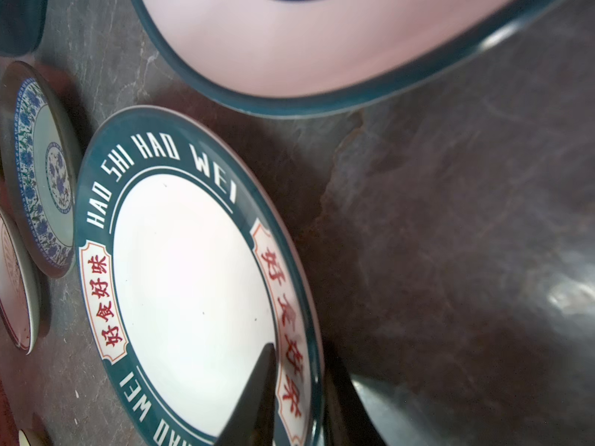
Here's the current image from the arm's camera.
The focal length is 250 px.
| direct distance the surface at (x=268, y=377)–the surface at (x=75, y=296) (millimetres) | 256 |
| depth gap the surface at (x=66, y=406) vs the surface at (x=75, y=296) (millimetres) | 75 |
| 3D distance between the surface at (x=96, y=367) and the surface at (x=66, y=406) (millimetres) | 152 |
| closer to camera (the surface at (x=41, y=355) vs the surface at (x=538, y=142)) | surface at (x=538, y=142) |
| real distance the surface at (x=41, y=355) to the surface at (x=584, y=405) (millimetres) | 516 |
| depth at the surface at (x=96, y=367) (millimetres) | 234 |
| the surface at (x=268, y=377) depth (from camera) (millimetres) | 79 |
